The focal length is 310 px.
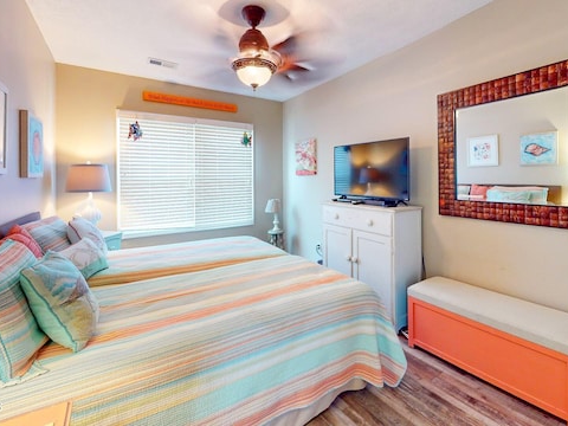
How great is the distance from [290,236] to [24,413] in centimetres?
392

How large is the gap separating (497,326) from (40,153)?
3.70 m

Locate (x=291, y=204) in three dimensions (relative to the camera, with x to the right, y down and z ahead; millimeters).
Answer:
(125, -137, 4729)

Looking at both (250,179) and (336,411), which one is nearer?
(336,411)

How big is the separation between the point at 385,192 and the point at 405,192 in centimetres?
22

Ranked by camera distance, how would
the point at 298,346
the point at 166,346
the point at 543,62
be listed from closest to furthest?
the point at 166,346 → the point at 298,346 → the point at 543,62

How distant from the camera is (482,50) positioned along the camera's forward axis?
2.28 meters

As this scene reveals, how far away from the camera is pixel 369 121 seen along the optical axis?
3.28 meters

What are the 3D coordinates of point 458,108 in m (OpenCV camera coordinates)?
(1.40, -0.84, 2.42)

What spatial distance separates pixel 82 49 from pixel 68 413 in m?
3.31

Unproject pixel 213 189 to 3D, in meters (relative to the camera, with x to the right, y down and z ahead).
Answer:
(-0.98, -0.32, 4.33)

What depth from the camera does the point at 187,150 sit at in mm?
4105

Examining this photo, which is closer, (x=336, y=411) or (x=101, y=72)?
(x=336, y=411)

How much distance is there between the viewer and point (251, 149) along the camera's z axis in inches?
180

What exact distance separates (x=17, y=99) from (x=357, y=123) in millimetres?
2980

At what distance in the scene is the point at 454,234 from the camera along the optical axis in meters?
2.54

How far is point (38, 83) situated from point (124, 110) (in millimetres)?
1048

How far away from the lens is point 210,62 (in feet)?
10.6

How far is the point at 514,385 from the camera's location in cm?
180

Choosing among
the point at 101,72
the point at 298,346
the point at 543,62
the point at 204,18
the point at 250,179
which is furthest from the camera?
the point at 250,179

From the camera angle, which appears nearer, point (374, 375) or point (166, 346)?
point (166, 346)

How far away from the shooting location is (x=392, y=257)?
2.60 m

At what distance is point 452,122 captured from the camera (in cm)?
247
